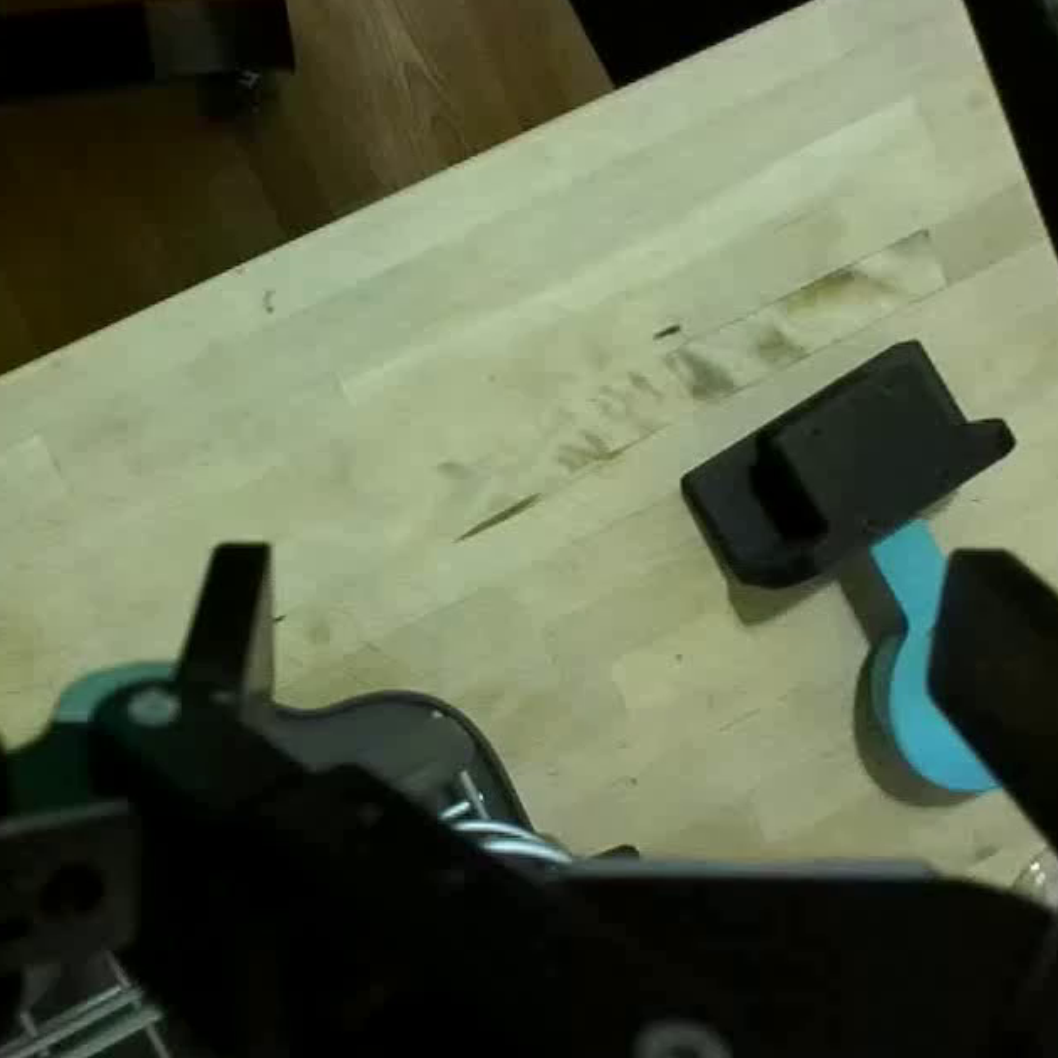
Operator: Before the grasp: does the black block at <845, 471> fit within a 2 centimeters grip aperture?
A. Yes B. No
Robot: B. No
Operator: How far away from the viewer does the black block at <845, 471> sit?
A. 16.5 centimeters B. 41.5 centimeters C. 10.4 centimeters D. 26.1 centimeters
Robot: B. 41.5 centimeters
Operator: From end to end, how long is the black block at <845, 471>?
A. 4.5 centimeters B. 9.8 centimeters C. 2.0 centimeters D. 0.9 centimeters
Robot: B. 9.8 centimeters
